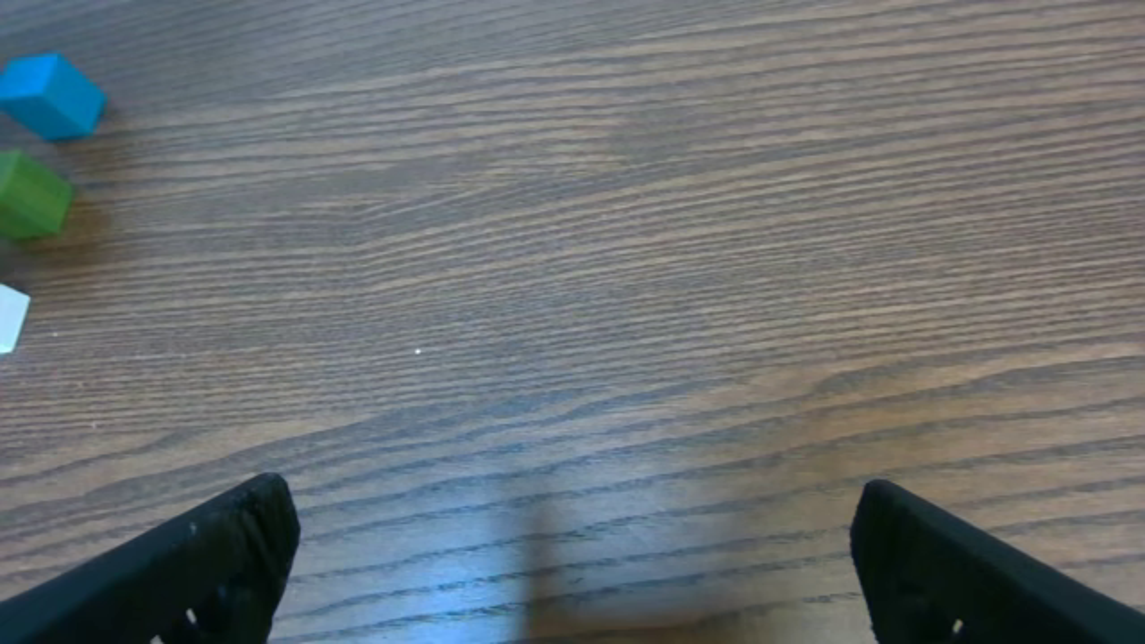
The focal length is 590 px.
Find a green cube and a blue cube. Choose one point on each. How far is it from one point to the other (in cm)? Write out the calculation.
Green cube: at (27, 194), depth ≈ 25.0 cm
Blue cube: at (52, 93), depth ≈ 27.5 cm
Offset across the image ≈ 5.4 cm
Depth offset = 27.5 − 25.0 = 2.5 cm
Straight-line distance = √(offset across the image² + depth offset²) = √(5.4² + 2.5²) = 6.0 cm
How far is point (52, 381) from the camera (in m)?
0.229
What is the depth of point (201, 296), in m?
0.237
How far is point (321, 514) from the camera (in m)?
0.194
